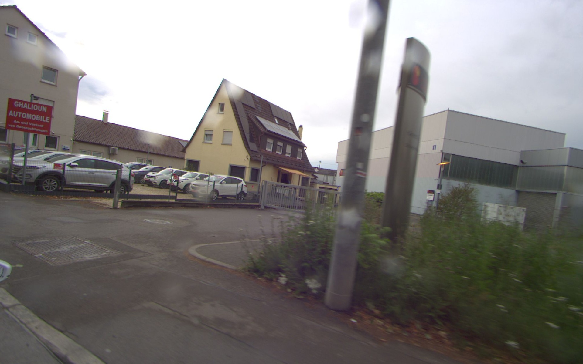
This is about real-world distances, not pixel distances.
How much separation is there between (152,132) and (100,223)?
134 feet

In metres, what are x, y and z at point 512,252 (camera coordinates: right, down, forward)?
(3.15, 0.86, 4.29)

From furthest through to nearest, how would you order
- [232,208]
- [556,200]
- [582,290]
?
1. [556,200]
2. [232,208]
3. [582,290]

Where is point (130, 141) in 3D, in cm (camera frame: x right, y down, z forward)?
(-2052, -590, 3790)

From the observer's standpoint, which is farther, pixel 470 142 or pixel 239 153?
pixel 470 142

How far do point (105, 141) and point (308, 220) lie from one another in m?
37.3

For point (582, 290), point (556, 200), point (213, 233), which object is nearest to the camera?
point (582, 290)

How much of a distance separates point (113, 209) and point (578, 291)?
1137 centimetres

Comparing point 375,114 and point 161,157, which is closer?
point 375,114

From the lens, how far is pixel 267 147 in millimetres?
29977

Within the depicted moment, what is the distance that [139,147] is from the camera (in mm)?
37887

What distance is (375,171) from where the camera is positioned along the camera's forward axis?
168 feet

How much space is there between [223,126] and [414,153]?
25419mm

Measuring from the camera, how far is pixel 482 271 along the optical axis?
3.98m

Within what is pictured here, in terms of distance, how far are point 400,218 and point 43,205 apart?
976 centimetres

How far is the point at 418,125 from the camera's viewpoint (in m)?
5.20

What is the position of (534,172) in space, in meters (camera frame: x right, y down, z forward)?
(28.46, -1.97, 35.26)

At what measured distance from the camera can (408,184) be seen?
5167 mm

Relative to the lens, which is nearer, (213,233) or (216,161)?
(213,233)

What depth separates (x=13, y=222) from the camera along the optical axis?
6342 mm

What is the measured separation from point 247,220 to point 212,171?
1867 centimetres

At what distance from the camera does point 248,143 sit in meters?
27.4

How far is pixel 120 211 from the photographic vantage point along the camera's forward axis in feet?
32.6
